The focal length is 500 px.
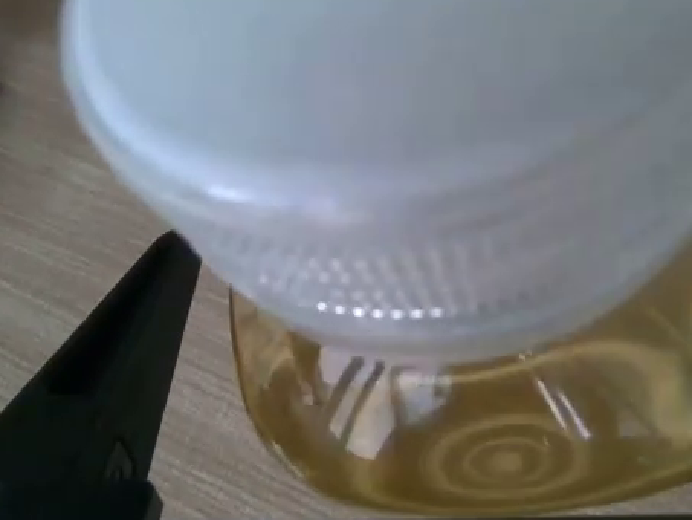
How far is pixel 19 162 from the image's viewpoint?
27.1 cm

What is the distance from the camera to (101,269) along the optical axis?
237mm

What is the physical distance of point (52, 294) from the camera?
0.781 feet

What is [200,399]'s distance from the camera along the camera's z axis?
0.21 meters

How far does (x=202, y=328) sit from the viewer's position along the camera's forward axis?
0.21 m

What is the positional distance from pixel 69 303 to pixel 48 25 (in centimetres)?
18.7

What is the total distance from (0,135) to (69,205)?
72 millimetres

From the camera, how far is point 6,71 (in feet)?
0.97

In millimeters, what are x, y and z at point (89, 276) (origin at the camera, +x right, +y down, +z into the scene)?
(-121, 8, 237)

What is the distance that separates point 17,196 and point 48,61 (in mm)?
89

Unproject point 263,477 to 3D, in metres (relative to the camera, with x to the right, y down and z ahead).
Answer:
(-0.031, 0.084, 0.192)

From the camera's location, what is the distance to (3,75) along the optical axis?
0.30 metres

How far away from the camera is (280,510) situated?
187 mm

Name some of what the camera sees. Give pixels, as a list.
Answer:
- bottle (478, 389)
